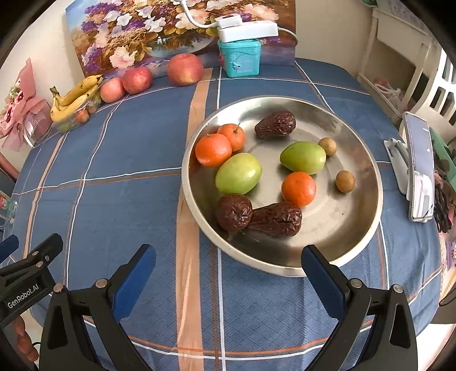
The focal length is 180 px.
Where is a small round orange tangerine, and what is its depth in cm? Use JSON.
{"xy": [233, 131], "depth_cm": 19.4}
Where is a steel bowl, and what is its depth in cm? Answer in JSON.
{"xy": [339, 223], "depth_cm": 16.3}
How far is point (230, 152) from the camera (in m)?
0.178
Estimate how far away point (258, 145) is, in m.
0.217
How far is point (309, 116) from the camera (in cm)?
21.3
